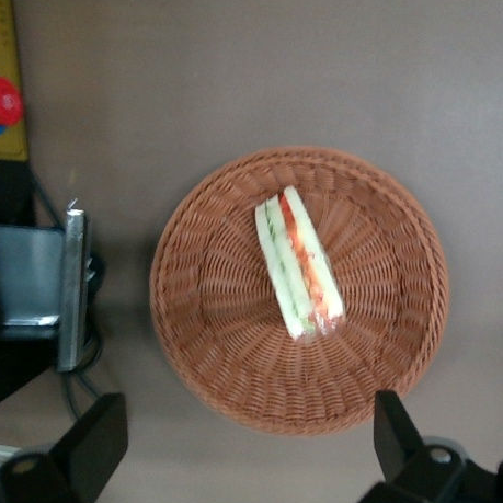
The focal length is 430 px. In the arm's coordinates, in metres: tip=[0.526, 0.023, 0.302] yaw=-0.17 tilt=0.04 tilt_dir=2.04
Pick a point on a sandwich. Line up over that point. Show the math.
Sandwich: pixel (298, 263)
Where the gripper would land: (296, 290)
Error right in the image ≈ 0.001 m
Error up in the image ≈ 0.019 m
Image right, in the arm's axes = (cos(yaw), sin(yaw)) = (cos(-0.17), sin(-0.17)) = (0.986, -0.169)
Image up, in the arm's axes = (-sin(yaw), cos(yaw)) = (0.169, 0.986)
Move = error right · image right + error up · image up = 0.001 · (0.986, -0.169) + 0.019 · (0.169, 0.986) = (0.004, 0.019) m
New position = tip + move = (0.526, 0.023) + (0.004, 0.019) = (0.530, 0.042) m
Length of the move = √(0.004² + 0.019²) = 0.019 m
Lined up already (within 0.02 m)? 0.019 < 0.02, so yes
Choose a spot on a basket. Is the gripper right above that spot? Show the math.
Basket: pixel (390, 351)
Where the gripper would land: (296, 290)
Error right in the image ≈ 0.095 m
Error up in the image ≈ -0.088 m
Image right, in the arm's axes = (cos(yaw), sin(yaw)) = (cos(-0.17), sin(-0.17)) = (0.986, -0.169)
Image up, in the arm's axes = (-sin(yaw), cos(yaw)) = (0.169, 0.986)
Move = error right · image right + error up · image up = 0.095 · (0.986, -0.169) + (-0.088) · (0.169, 0.986) = (0.079, -0.103) m
New position = tip + move = (0.526, 0.023) + (0.079, -0.103) = (0.605, -0.080) m
Length of the move = √(0.079² + (-0.103)²) = 0.130 m
Lined up (within 0.02 m)? 0.130 ≥ 0.02, so no
